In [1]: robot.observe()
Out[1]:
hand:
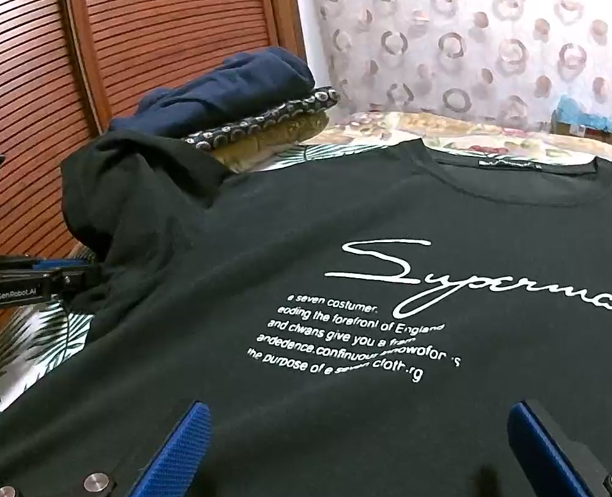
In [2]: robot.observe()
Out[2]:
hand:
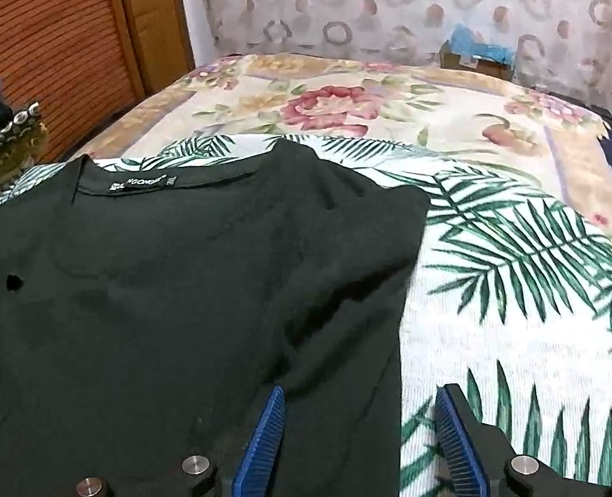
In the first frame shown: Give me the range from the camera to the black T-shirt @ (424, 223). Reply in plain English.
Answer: The distance between the lens and the black T-shirt @ (424, 223) is 251 millimetres.
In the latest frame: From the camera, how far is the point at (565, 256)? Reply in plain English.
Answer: Seen from the camera, the point at (565, 256) lies at a depth of 127 millimetres.
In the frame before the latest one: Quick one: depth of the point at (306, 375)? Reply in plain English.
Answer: The point at (306, 375) appears at a camera distance of 164 millimetres.
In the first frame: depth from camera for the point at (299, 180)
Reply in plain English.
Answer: The point at (299, 180) lies at roughly 349 millimetres from the camera.
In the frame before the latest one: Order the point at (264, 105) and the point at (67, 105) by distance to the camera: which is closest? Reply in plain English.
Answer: From the camera's viewpoint, the closer of the point at (264, 105) and the point at (67, 105) is the point at (264, 105).
